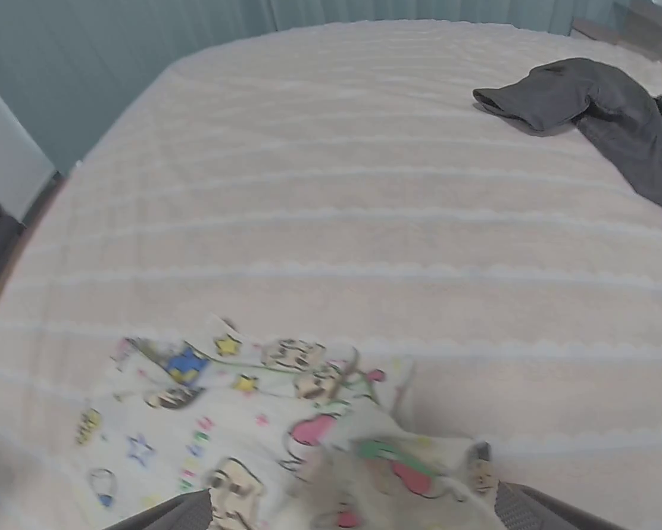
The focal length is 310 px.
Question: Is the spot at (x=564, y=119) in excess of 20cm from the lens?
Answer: yes

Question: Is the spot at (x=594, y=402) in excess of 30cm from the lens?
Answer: no

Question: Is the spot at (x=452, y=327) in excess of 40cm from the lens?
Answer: no

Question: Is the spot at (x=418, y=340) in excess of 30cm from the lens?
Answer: no

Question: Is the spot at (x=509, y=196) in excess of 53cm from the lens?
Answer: no

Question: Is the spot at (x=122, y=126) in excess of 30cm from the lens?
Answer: yes

